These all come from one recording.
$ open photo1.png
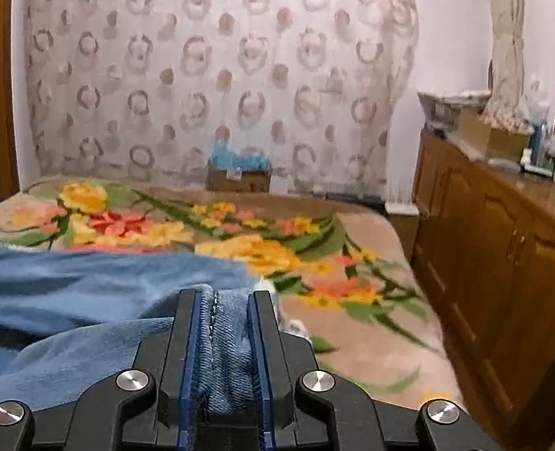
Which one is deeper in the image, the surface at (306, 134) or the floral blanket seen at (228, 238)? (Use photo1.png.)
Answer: the surface at (306, 134)
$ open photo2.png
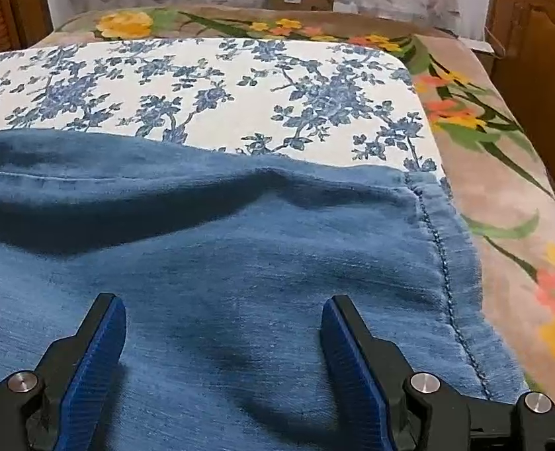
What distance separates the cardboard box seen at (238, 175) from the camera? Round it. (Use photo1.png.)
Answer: approximately 2.0 m
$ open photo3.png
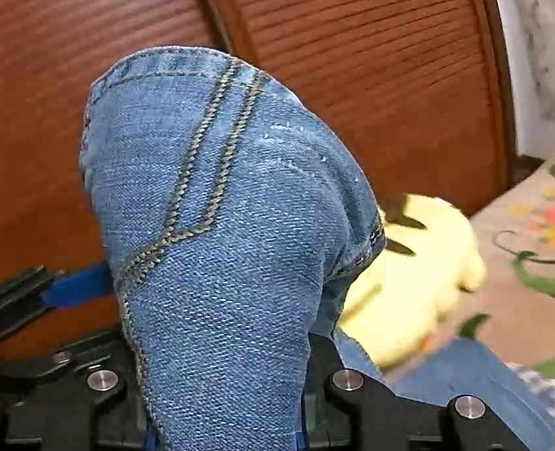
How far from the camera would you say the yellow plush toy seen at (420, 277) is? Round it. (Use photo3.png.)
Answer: approximately 0.6 m
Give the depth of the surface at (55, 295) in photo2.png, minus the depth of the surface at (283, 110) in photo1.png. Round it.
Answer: -1.9 m
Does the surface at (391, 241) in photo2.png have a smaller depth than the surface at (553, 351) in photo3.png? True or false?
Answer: true
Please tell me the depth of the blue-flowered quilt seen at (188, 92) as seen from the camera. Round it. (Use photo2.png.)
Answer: approximately 0.3 m
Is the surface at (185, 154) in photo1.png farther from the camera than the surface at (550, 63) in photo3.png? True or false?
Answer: true
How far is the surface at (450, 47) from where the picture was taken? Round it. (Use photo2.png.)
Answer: approximately 1.1 m
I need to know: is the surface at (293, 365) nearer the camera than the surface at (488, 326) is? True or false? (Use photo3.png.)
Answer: true
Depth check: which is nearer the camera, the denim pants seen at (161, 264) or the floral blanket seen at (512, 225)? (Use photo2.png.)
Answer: the denim pants
